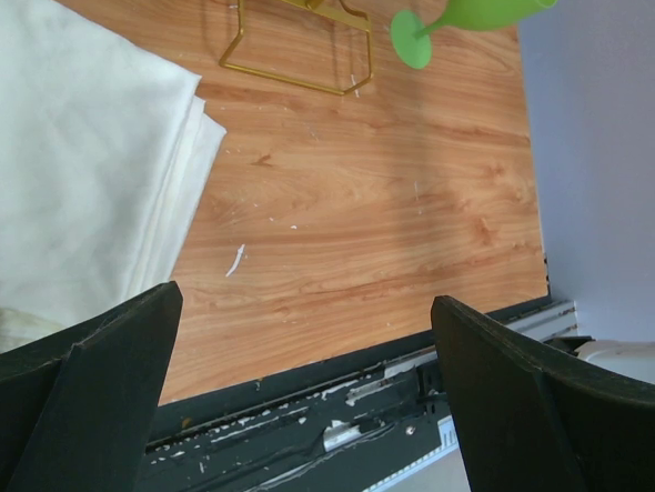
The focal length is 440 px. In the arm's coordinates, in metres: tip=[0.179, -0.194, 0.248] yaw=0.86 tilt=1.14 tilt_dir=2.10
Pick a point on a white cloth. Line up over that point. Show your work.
White cloth: at (81, 140)
Spot straight below the gripper: (134, 305)
Gap right in the picture ≈ -0.052 m
Gap up in the picture ≈ 0.119 m
Picture right, in the arm's axes = (cos(yaw), sin(yaw)) = (cos(0.86), sin(0.86)) = (0.652, 0.758)
Picture up, in the arm's axes = (-sin(yaw), cos(yaw)) = (-0.758, 0.652)
Move = gap right · picture right + gap up · picture up = -0.052 · (0.652, 0.758) + 0.119 · (-0.758, 0.652) = (-0.124, 0.038) m
Goal = tip + move = (0.179, -0.194) + (-0.124, 0.038) = (0.055, -0.156) m
Distance to move = √((-0.124)² + 0.038²) = 0.130 m
Lined up already (within 0.02 m)? 0.130 ≥ 0.02, so no
